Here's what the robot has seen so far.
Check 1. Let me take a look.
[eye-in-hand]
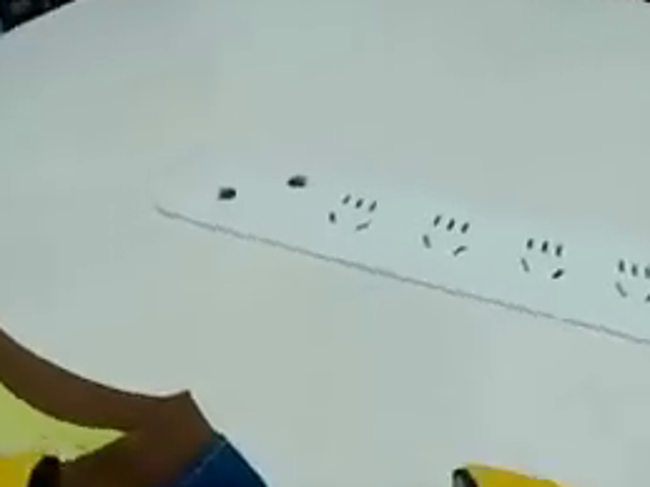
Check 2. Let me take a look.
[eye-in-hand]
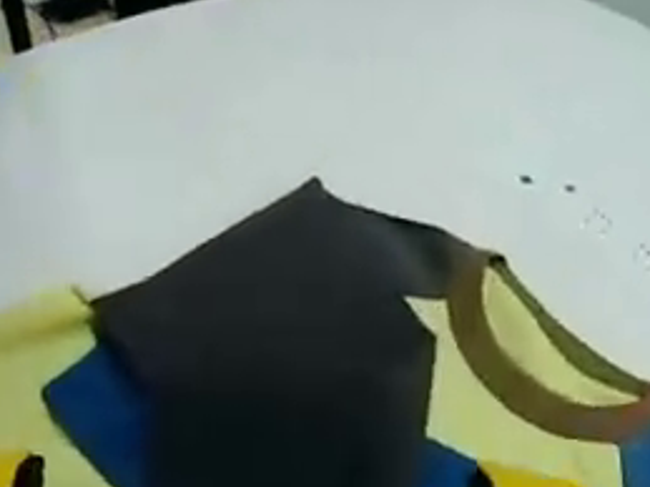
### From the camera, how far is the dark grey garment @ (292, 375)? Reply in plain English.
In camera coordinates, the dark grey garment @ (292, 375) has a depth of 228mm.

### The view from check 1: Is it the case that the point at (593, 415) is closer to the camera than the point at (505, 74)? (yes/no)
Yes

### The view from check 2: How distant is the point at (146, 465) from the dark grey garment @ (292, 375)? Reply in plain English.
Taking depth into account, the dark grey garment @ (292, 375) and the point at (146, 465) are 74mm apart.

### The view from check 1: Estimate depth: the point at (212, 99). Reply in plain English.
The camera is separated from the point at (212, 99) by 337mm.

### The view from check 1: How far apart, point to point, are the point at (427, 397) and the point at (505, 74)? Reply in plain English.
The segment joining the point at (427, 397) and the point at (505, 74) has a length of 278mm.

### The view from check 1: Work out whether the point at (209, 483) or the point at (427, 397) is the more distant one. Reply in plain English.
Measured from the camera, the farther of the point at (209, 483) and the point at (427, 397) is the point at (427, 397).

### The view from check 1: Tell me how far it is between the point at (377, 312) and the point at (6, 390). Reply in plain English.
In the real scene, the point at (377, 312) and the point at (6, 390) are separated by 136mm, point to point.

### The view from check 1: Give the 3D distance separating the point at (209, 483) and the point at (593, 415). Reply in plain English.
The point at (209, 483) and the point at (593, 415) are 121mm apart.

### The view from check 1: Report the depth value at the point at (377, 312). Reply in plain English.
Seen from the camera, the point at (377, 312) lies at a depth of 191mm.

